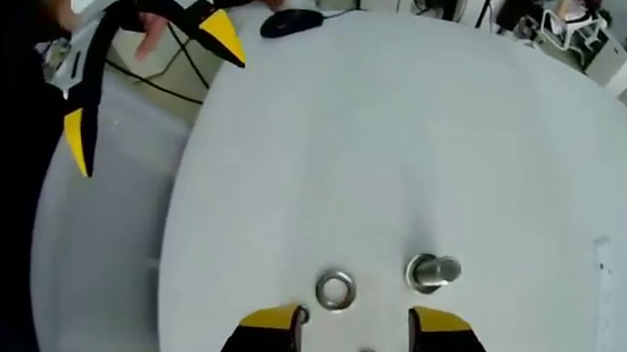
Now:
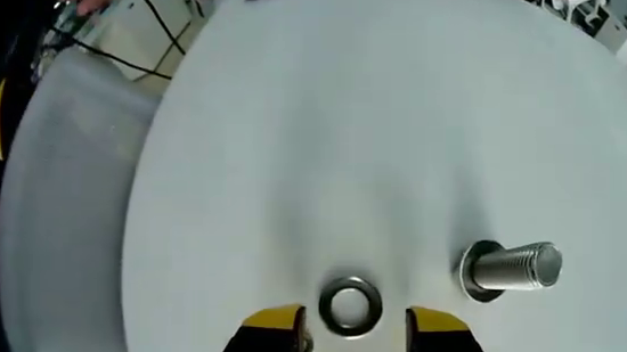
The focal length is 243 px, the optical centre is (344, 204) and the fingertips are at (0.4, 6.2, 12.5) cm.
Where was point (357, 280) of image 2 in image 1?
[341, 274]
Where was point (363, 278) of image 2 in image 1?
[345, 273]
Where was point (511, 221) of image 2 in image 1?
[453, 241]
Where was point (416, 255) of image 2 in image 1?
[380, 260]
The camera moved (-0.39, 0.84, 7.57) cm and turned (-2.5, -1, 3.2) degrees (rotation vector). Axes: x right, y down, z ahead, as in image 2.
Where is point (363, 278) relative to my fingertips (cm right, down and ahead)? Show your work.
In image 1: (345, 273)
Lens distortion: small
Without the rotation = (345, 273) rotated by (2.5, 1, -3.2) degrees = (353, 261)
Disparity in y = 261 − 278 = -17 px
Pixels from centre = 261 − 204 = 57 px
Depth = (focal length × move down − pixels from centre × move ahead) ÷ disparity = (243 × 0.84 − 57 × 7.57) ÷ (-17) = (204.12 − 431.49) ÷ (-17) = -227.37 ÷ (-17) = 13.4 cm
Right of the camera ≈ 1.0 cm
Down from the camera ≈ 4.3 cm
From the fingertips = (right, down, depth) − fingertips = (1.0, 4.3, 13.4) − (0.4, 6.2, 12.5) = (0.6, -1.9, 0.9) cm
Between the fingers? no
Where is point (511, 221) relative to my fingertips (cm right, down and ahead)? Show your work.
In image 1: (453, 241)
Lens distortion: too large to triangulate
Depth ≈ 13.5 cm
Right of the camera ≈ 11.2 cm
Down from the camera ≈ 1.2 cm
From the fingertips = (right, down, depth) − fingertips = (11.2, 1.2, 13.5) − (0.4, 6.2, 12.5) = (10.8, -5.0, 1.0) cm
Between the fingers? no
